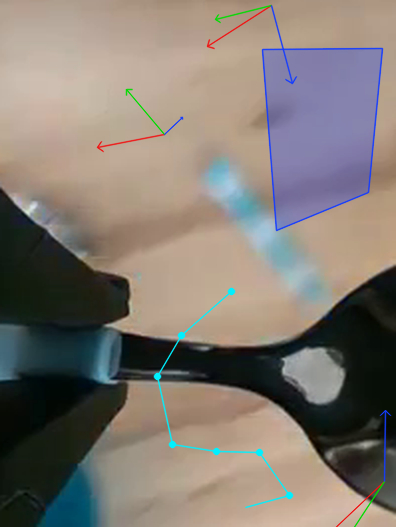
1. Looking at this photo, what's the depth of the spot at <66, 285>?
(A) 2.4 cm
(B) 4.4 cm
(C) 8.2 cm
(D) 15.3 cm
C
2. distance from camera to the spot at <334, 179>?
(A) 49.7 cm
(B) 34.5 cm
B
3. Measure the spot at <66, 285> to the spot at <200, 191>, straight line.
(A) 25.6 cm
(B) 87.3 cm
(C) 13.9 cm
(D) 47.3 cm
A
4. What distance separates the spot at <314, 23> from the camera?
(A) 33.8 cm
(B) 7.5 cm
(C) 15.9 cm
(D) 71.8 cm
A
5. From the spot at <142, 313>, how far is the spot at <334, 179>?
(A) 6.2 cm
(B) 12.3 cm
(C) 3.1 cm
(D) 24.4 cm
B
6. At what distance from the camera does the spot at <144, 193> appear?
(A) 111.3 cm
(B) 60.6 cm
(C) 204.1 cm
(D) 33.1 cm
D
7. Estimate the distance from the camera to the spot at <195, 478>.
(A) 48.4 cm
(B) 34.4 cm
B
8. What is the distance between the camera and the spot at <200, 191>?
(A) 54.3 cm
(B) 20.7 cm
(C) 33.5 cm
C
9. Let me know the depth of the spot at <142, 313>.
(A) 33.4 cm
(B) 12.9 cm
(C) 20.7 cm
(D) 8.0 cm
A
